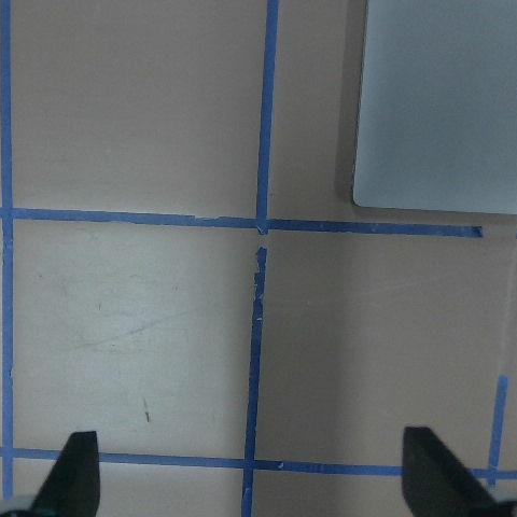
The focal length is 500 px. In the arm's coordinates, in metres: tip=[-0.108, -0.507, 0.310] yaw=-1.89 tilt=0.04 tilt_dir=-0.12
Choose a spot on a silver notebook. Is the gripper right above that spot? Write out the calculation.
Silver notebook: pixel (453, 101)
Spot straight below the gripper: (227, 295)
Gap right in the picture ≈ 0.205 m
Gap up in the picture ≈ 0.173 m
Picture right, in the arm's axes = (cos(yaw), sin(yaw)) = (cos(-1.89), sin(-1.89)) = (-0.314, -0.949)
Picture up, in the arm's axes = (-sin(yaw), cos(yaw)) = (0.949, -0.314)
Move = gap right × picture right + gap up × picture up = 0.205 × (-0.314, -0.949) + 0.173 × (0.949, -0.314) = (0.100, -0.249) m
Target = tip + move = (-0.108, -0.507) + (0.100, -0.249) = (-0.008, -0.756) m
Length of the move = √(0.100² + (-0.249)²) = 0.268 m
Lined up (within 0.02 m)? 0.268 ≥ 0.02, so no
